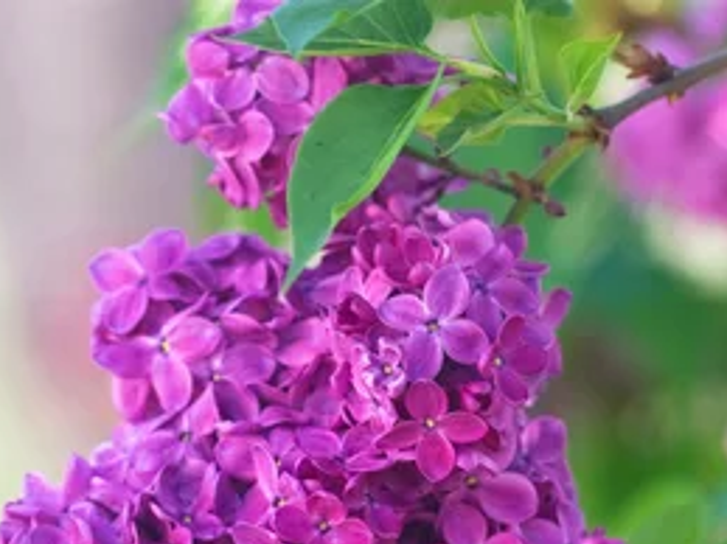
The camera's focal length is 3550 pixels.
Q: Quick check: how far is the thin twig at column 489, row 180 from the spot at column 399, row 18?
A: 3.5 centimeters.
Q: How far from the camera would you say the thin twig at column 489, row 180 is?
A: 55.1 centimeters.
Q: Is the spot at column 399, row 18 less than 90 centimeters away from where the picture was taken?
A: Yes.
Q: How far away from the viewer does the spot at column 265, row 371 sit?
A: 53.9 centimeters.
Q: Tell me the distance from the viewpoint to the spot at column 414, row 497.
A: 53.6 centimeters.
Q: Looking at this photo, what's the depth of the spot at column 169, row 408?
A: 54.4 centimeters.
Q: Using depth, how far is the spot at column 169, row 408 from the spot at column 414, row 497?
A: 4.0 centimeters.
